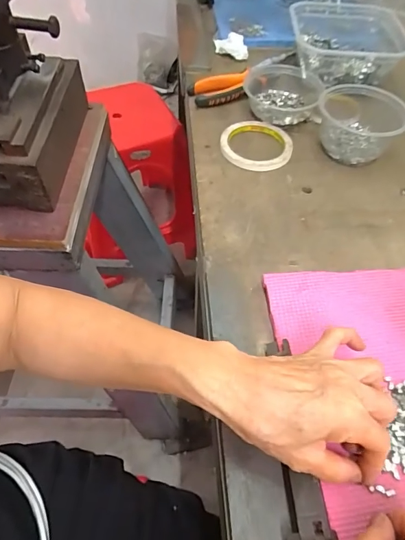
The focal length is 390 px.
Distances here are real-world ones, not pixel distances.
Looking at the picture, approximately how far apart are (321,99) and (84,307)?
410 millimetres

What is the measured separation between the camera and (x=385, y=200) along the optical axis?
18.80 inches

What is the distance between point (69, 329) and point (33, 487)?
0.223 meters

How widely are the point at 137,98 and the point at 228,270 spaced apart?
780mm

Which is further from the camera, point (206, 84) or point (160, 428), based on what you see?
point (160, 428)

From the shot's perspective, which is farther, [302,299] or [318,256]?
[318,256]

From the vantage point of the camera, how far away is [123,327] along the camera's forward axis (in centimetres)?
30.3

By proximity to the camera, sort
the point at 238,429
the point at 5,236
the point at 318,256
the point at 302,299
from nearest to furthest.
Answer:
1. the point at 238,429
2. the point at 302,299
3. the point at 318,256
4. the point at 5,236

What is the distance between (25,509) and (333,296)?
0.365 meters

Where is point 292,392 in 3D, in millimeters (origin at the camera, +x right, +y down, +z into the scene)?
(58, 79, 251)

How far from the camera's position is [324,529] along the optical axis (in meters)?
0.256

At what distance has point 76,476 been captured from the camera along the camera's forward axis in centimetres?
45.4

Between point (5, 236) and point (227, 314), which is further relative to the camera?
point (5, 236)

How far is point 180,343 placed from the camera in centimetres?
29.1

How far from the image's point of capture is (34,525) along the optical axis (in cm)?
38.1

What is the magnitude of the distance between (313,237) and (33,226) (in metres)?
0.344

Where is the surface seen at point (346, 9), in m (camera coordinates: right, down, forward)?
(0.236, -0.427, 0.622)

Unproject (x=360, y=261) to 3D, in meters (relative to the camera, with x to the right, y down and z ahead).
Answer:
(0.175, -0.009, 0.423)

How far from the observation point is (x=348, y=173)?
0.502 meters

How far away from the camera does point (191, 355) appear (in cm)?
27.6

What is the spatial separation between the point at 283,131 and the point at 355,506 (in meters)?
0.447

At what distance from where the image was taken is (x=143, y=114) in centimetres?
99.0

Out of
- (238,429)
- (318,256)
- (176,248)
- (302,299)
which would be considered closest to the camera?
(238,429)
